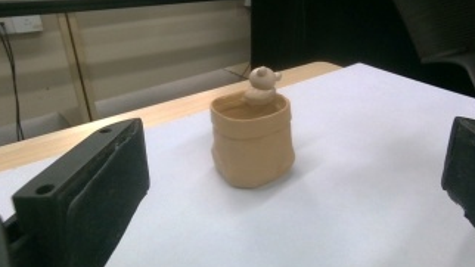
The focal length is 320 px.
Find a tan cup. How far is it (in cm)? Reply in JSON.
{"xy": [252, 148], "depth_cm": 28.8}
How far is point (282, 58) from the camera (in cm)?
156.1
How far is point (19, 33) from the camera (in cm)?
114.4
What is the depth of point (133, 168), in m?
0.09
